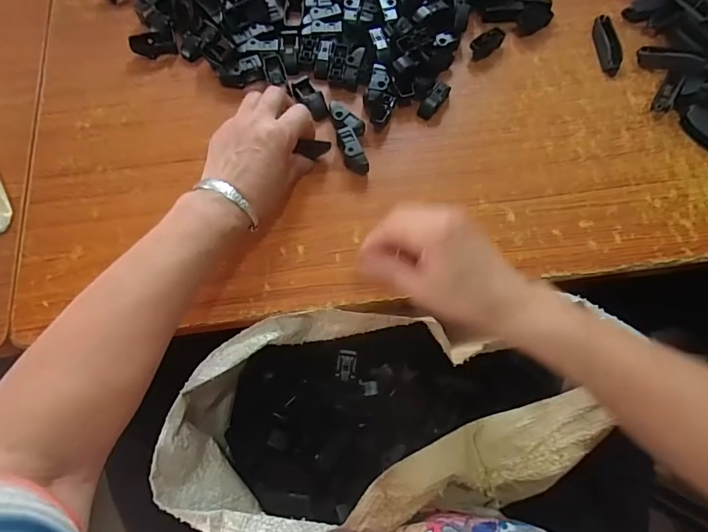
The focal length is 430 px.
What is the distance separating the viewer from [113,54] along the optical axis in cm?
50.1

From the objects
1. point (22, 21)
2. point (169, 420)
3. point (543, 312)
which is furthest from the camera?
point (22, 21)

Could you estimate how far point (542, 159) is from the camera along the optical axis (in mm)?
462

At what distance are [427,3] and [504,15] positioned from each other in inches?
4.09

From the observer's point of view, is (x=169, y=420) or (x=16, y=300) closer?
(x=169, y=420)

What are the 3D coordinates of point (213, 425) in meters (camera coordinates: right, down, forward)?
(-0.152, 0.173, 0.468)

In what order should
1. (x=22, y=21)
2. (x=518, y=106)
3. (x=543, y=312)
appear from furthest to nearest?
(x=22, y=21) → (x=518, y=106) → (x=543, y=312)

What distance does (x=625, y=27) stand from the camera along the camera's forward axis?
1.695 feet

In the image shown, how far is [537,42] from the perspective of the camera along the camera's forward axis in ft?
1.685

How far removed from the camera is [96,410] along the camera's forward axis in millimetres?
269

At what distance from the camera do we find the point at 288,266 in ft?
1.406

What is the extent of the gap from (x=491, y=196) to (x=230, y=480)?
0.379 m

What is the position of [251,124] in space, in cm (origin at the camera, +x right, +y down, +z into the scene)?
(-9.0, -12.5, 38.2)

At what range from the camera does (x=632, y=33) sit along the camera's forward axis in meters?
0.516

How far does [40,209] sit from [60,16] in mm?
262

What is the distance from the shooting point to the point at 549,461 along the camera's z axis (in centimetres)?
37.5

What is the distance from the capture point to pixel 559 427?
38.2 cm

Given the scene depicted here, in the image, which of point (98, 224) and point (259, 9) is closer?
point (98, 224)

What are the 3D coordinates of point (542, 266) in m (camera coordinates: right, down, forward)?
(0.186, 0.000, 0.425)

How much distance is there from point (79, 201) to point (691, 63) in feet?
2.212

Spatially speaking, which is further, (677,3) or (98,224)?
(677,3)

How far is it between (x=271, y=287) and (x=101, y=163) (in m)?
0.238

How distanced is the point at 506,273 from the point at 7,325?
1.490ft
